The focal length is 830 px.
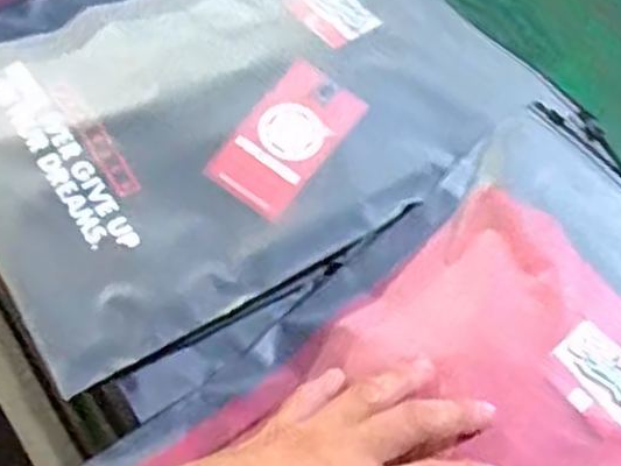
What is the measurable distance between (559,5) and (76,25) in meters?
0.472

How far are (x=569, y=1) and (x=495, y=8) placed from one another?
7.6 cm

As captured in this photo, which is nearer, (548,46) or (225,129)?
(225,129)

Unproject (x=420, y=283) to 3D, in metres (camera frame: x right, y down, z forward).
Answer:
(0.061, 0.029, 0.458)

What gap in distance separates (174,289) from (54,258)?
0.065m

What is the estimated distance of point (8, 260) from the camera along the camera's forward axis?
17.28 inches

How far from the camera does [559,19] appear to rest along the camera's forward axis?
79.7cm

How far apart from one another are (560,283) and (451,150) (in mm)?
100

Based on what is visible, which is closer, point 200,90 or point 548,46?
point 200,90

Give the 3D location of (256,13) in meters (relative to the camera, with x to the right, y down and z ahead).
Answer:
(-0.031, -0.127, 0.517)

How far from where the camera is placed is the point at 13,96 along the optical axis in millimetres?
487

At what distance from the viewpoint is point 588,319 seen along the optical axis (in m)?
0.416

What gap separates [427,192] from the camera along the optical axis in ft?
1.550

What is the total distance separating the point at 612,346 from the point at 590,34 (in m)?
0.461

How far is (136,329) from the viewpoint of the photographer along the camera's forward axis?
0.422 m

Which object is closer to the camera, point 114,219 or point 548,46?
point 114,219

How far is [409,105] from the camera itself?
0.487 metres

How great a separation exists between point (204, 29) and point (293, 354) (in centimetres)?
20.1

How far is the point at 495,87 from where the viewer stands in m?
0.504

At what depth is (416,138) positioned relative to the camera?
480 millimetres

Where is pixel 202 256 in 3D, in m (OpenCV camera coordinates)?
(-0.057, 0.014, 0.444)
